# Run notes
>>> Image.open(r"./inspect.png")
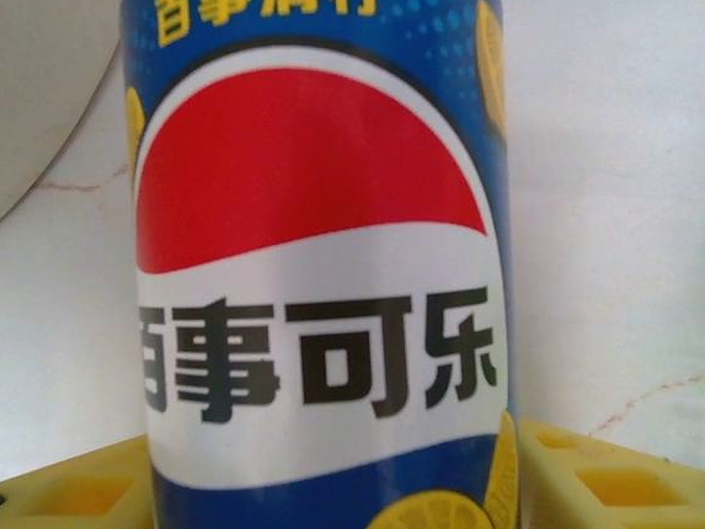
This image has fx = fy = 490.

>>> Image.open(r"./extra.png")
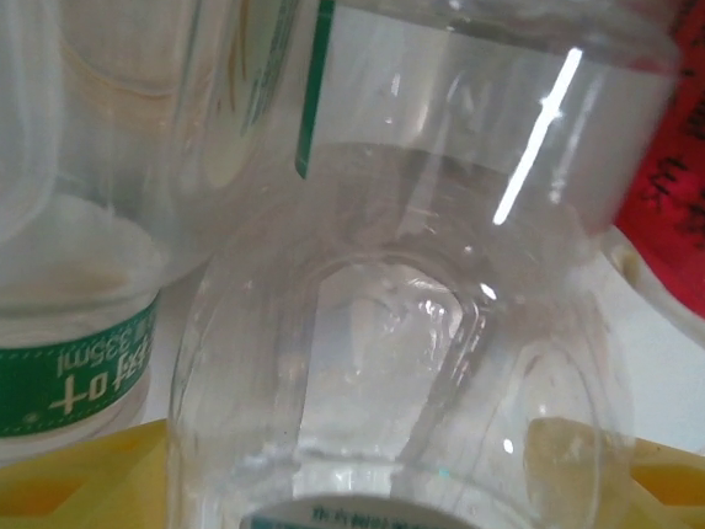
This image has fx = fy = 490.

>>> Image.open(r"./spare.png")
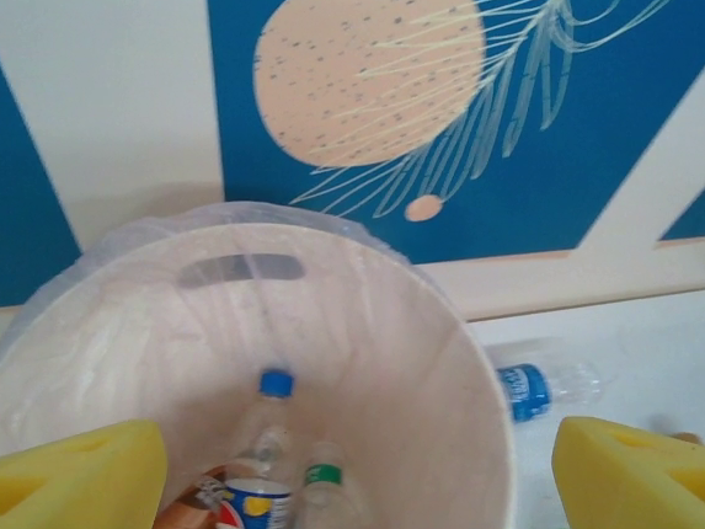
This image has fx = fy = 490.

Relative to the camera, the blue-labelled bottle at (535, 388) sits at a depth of 21in.
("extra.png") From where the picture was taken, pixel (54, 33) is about 3in away.
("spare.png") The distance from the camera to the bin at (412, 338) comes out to 12in.
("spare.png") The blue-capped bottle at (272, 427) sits 18in from the camera.
